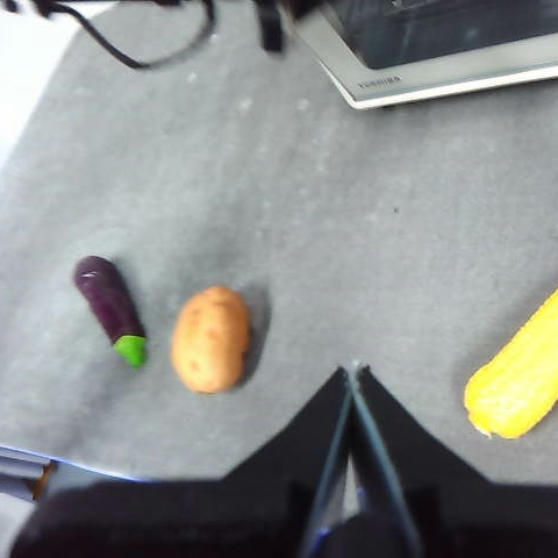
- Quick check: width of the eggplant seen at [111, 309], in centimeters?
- 4.1 cm
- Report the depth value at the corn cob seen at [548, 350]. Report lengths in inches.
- 12.0 in
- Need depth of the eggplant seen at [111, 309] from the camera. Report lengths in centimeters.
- 53.5 cm
